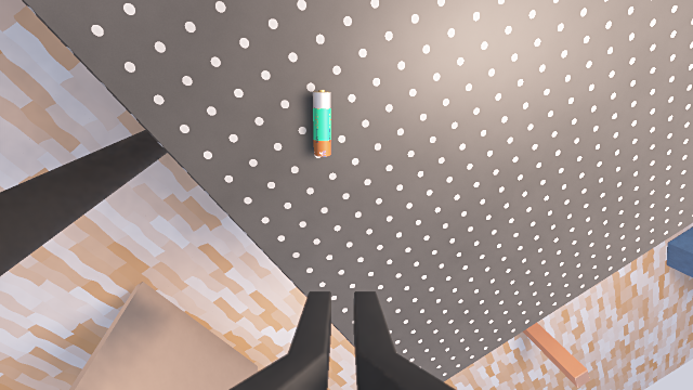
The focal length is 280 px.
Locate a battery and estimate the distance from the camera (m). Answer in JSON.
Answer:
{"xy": [322, 122], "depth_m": 0.219}

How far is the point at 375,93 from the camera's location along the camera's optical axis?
0.23m

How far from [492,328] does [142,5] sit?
515mm

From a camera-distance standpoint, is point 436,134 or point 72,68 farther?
point 72,68

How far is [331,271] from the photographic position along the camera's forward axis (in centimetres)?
29.5

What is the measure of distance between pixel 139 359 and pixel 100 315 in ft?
1.28

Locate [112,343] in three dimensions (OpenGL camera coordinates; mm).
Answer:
(-761, -483, -905)

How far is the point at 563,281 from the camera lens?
1.313 feet

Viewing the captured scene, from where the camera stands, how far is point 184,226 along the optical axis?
3.637 ft

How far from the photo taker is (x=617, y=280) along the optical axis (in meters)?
2.01

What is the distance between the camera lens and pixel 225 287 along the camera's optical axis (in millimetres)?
1260

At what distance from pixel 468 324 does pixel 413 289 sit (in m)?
0.12

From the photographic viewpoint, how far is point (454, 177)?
286mm

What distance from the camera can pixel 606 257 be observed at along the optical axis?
403mm

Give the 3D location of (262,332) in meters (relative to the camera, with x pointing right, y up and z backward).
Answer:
(-0.424, -0.692, -1.410)

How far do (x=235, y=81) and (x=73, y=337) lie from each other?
1.60 m

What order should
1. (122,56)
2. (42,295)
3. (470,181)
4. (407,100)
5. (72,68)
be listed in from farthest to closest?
(42,295)
(72,68)
(470,181)
(407,100)
(122,56)

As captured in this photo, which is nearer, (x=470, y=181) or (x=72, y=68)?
(x=470, y=181)
